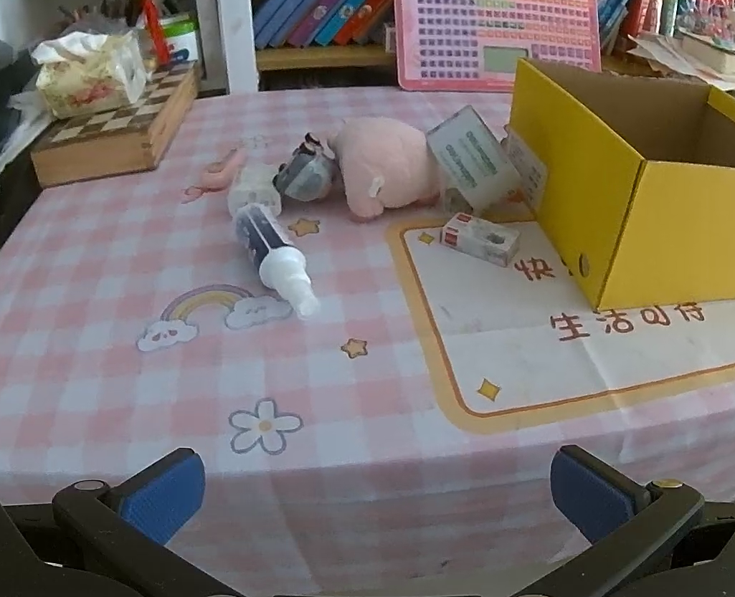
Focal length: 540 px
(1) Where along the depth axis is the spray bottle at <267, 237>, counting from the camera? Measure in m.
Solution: 0.363 m
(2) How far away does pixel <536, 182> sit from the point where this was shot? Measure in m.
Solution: 0.434 m
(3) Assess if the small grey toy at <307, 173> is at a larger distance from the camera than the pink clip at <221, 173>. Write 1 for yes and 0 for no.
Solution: 0
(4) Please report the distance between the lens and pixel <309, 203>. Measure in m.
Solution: 0.461 m
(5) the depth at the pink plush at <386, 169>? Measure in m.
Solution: 0.397 m
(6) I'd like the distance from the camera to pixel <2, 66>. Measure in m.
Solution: 0.536 m
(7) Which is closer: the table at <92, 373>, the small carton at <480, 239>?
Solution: the table
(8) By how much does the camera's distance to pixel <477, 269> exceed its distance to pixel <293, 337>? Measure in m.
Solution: 0.054 m
